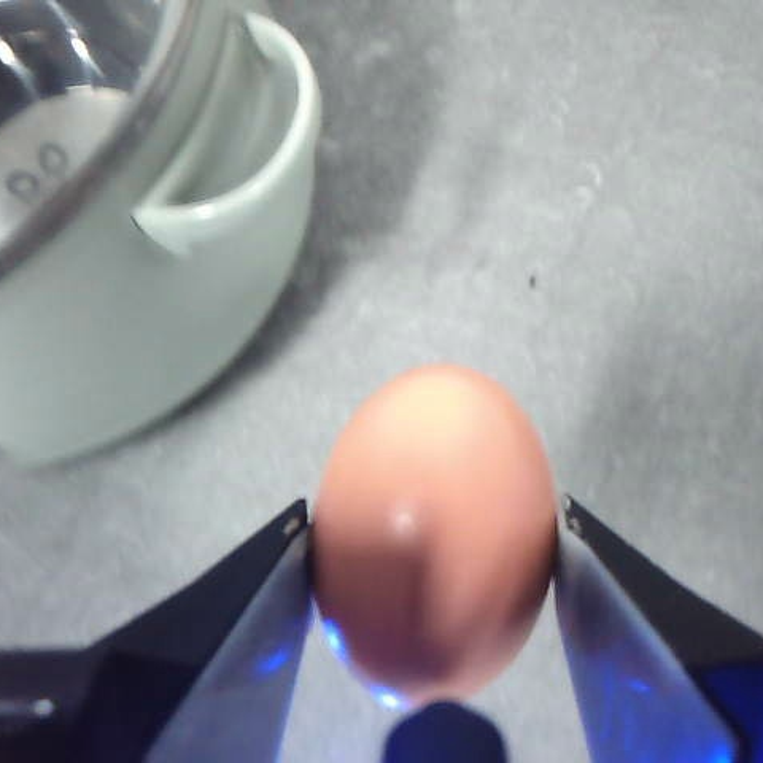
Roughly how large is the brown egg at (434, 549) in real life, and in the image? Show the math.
Actual size ~ 5.3 cm
Endpoints: (434, 366), (434, 698)
Size in the image = 698 - 366 = 332 px
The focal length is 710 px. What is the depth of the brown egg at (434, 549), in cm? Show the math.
Distance from the camera = focal length * actual size / size in the image = 710 * 5.3 / 332 = 11.3 cm
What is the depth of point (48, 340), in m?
0.215
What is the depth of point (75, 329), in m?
0.218
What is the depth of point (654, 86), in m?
0.334
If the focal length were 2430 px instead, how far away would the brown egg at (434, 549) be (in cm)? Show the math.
Distance from the camera = focal length * actual size / size in the image = 2430 * 5.3 / 332 = 38.8 cm
